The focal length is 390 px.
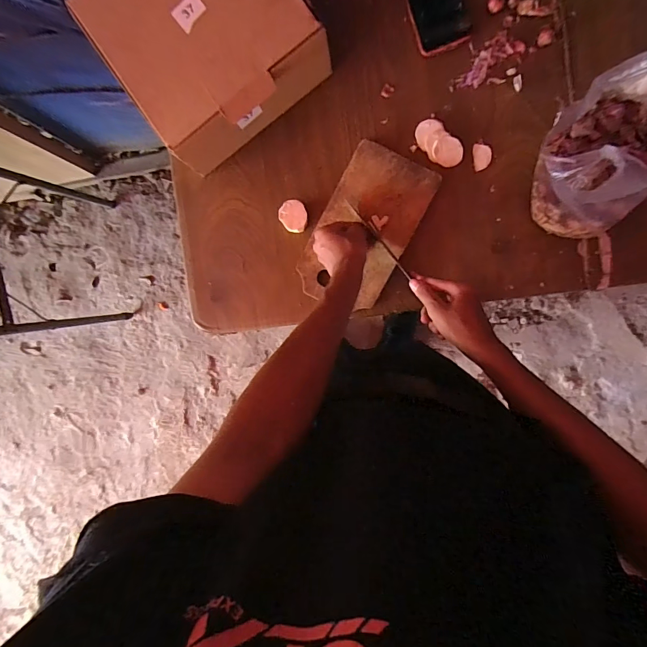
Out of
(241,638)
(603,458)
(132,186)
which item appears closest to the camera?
(241,638)

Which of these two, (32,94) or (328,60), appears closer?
(328,60)

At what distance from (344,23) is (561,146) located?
36.5 cm

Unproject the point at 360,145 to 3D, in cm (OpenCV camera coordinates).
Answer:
(5.7, -27.3, 59.9)

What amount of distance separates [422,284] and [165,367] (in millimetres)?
1230

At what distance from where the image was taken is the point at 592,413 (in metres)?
1.335

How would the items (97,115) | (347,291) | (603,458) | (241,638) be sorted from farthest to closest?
1. (97,115)
2. (347,291)
3. (603,458)
4. (241,638)

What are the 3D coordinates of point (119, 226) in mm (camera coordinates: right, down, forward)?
(-767, -366, 1471)

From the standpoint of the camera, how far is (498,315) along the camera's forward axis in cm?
135.6

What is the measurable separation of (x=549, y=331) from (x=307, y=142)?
3.592 feet

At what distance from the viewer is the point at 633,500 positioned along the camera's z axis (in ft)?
1.035

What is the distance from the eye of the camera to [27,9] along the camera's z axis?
2.670 ft

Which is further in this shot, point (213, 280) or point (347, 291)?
point (213, 280)

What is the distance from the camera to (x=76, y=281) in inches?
60.36

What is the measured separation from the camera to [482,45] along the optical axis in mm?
581

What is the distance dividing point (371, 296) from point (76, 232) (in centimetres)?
141.2

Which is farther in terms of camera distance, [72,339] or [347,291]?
[72,339]

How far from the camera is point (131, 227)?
1.461 metres

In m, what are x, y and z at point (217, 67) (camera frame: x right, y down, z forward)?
(-0.142, -0.343, 0.523)

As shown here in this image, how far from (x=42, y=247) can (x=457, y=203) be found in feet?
5.312

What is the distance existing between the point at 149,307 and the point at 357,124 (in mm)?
1136

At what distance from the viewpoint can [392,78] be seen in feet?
1.954

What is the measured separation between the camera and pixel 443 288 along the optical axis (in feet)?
1.669
